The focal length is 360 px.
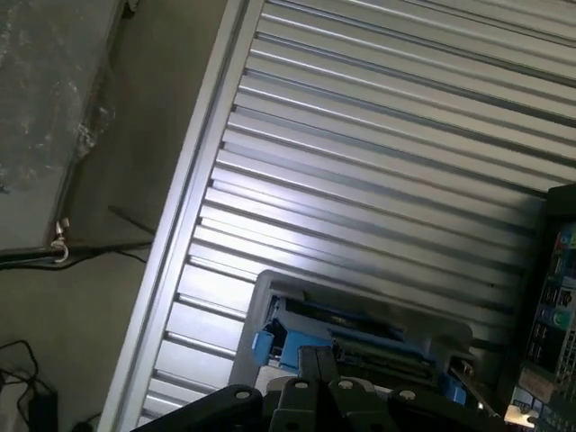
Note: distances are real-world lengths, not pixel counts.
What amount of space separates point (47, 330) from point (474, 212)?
137.6 cm

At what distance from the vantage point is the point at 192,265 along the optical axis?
357 mm

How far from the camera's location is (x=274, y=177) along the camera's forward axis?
14.13 inches

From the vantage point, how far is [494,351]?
1.132ft

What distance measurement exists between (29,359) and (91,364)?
8.59 inches

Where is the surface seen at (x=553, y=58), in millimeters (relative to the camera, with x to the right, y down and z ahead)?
(270, -163, 354)

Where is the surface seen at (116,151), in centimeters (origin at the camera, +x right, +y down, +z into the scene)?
(-60.0, -24.1, 123.8)

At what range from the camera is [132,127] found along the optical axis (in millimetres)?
1242

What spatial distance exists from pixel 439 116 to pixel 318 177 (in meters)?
0.138

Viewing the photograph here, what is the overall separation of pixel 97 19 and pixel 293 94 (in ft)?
3.696

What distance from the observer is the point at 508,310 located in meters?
0.347

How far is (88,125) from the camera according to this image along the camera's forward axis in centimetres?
111.4

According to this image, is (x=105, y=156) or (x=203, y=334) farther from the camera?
(x=105, y=156)

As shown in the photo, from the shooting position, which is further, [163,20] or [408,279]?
[163,20]

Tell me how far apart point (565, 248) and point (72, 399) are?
142.5 centimetres

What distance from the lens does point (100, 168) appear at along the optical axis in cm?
123.6

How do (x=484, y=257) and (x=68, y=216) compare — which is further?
(x=68, y=216)

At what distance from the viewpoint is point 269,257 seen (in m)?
0.354

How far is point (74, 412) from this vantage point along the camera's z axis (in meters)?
1.176

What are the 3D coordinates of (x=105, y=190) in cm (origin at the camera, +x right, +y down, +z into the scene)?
(-63.4, -10.4, 123.0)

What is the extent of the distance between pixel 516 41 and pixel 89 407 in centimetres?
146.2
